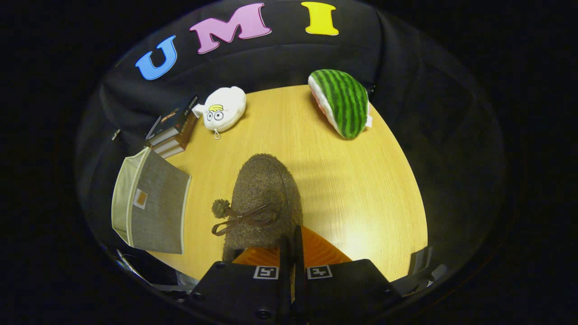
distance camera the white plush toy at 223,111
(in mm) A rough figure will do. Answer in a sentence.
As far as I can tell, the white plush toy at 223,111 is 392 millimeters from the camera.
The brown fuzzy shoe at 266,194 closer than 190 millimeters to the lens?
yes
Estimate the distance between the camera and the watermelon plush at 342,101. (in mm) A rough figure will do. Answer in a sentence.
The watermelon plush at 342,101 has a depth from the camera of 298 millimeters.
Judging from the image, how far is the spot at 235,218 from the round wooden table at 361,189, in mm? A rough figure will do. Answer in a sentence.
The segment joining the spot at 235,218 and the round wooden table at 361,189 has a length of 256 millimeters.
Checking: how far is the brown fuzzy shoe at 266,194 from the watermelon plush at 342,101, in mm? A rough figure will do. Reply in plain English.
Straight-line distance, the brown fuzzy shoe at 266,194 to the watermelon plush at 342,101: 295 millimeters.
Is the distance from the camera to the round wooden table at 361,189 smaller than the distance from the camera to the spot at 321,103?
yes
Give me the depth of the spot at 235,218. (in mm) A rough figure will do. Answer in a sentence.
The z-distance from the camera to the spot at 235,218 is 129 millimeters.
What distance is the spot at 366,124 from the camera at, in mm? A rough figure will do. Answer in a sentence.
The picture puts the spot at 366,124 at a depth of 334 millimeters.
